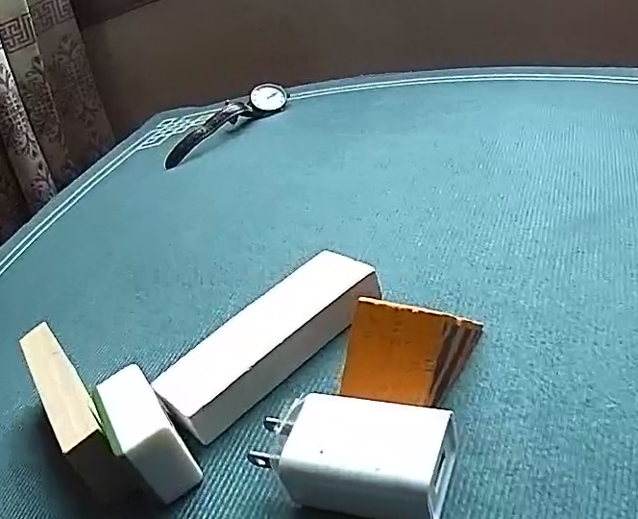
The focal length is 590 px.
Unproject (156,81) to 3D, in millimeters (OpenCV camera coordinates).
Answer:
(-235, -262, 804)

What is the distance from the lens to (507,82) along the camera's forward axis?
0.435 meters

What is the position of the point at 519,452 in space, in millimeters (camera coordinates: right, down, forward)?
(58, 55, 158)

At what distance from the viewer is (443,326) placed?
173 millimetres

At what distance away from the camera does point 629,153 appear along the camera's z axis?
0.300m

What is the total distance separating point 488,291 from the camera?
0.223 metres

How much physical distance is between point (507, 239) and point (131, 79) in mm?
720

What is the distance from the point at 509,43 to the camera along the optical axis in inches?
24.07

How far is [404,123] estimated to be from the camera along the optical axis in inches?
15.60

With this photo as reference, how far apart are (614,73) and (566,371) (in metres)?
0.352

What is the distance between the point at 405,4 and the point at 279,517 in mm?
610

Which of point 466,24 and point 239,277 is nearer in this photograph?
point 239,277

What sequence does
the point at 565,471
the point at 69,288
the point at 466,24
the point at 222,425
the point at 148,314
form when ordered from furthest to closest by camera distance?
the point at 466,24 → the point at 69,288 → the point at 148,314 → the point at 222,425 → the point at 565,471

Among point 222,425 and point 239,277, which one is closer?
point 222,425

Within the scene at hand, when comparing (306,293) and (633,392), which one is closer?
(633,392)

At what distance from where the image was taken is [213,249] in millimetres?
310

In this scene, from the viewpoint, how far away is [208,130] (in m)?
0.459

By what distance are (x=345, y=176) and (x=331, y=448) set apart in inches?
8.53

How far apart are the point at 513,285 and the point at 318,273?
0.250 feet

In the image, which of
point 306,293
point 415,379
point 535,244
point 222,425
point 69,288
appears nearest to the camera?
point 415,379

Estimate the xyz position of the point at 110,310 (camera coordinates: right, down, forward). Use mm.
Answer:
(-106, 22, 290)

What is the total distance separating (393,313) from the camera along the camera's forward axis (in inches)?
7.10

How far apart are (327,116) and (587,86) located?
0.649ft
